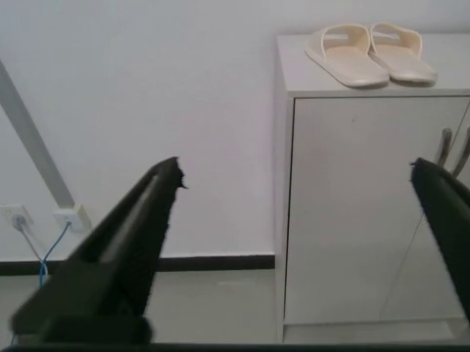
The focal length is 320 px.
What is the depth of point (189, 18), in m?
0.515
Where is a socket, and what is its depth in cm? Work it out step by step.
Pixel: (73, 215)
Edge pixels: (60, 224), (88, 215)
Apparent size = √((88 − 60)² + (224 − 215)²) = 29 px
Real size ≈ 6.9 cm
Distance = focal length × real size / apparent size = 320 × 6.9 / 29 = 76.1 cm
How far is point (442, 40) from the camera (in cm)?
52.6
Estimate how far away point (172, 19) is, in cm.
51.4
